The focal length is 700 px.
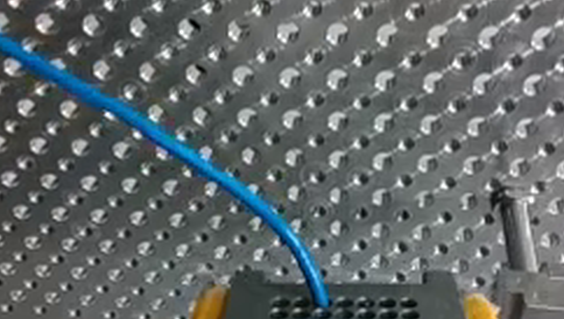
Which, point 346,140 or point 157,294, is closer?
point 346,140

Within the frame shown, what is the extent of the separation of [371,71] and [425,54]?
2.3cm

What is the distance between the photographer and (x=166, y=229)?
1.168ft

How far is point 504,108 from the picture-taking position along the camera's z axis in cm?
28.9

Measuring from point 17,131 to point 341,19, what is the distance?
16.2 cm

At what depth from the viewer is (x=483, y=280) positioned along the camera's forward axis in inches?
13.44

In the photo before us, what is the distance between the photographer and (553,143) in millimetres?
293

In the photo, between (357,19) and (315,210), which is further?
(315,210)

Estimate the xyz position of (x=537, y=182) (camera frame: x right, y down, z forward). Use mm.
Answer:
(114, 10, 307)

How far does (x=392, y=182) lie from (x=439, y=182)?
0.021m

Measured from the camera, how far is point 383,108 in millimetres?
298

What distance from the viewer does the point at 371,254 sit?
343mm

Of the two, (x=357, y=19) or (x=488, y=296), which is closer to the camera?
(x=357, y=19)

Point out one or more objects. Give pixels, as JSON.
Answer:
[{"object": "blue cable", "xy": [73, 87]}]

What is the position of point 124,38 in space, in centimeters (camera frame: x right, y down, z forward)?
(-6.5, -5.0, 30.1)

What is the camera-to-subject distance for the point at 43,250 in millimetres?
378

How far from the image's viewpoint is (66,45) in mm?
308

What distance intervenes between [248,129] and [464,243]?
117mm
